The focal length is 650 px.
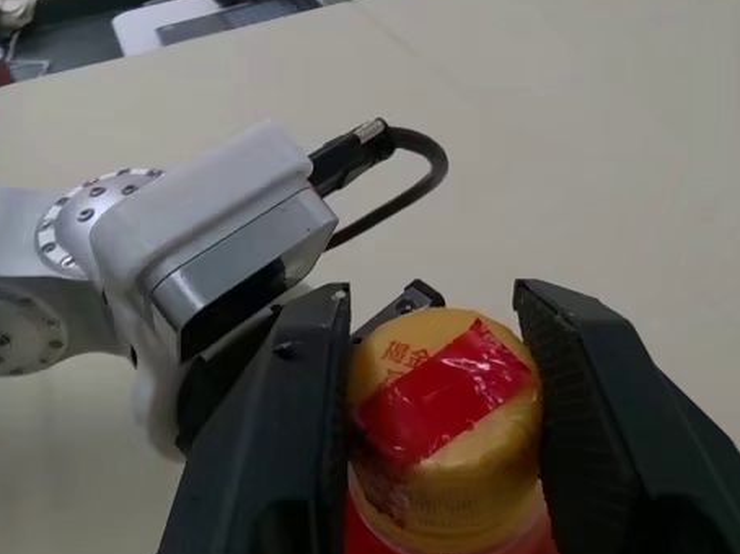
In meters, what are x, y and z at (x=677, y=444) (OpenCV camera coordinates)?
(0.031, 0.017, 0.065)

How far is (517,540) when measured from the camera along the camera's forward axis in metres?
0.094

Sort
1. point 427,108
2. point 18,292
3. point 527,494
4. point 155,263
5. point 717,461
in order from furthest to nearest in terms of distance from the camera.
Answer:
point 427,108
point 18,292
point 155,263
point 527,494
point 717,461

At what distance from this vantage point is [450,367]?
0.283 feet

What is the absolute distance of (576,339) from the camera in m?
0.078

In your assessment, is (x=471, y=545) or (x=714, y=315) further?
(x=714, y=315)

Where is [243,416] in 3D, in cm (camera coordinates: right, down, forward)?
(-1.3, 1.5, 6.9)

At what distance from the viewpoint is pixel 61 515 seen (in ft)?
0.980

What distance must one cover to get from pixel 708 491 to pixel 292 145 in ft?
0.341

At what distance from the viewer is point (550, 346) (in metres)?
0.085

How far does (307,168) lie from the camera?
139 millimetres

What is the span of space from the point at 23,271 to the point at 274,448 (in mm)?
171

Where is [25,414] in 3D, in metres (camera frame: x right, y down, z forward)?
(-0.182, 0.073, 0.341)

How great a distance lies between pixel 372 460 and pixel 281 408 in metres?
0.020

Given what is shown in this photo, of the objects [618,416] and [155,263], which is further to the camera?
[155,263]

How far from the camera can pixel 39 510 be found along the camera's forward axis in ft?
0.992

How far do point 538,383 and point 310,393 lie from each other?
0.034 metres

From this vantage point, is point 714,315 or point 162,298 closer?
point 162,298

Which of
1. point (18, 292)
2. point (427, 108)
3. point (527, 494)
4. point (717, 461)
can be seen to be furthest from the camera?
point (427, 108)

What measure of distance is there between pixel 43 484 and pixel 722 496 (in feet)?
1.059

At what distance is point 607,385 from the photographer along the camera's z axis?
0.230 ft

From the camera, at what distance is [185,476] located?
66 millimetres
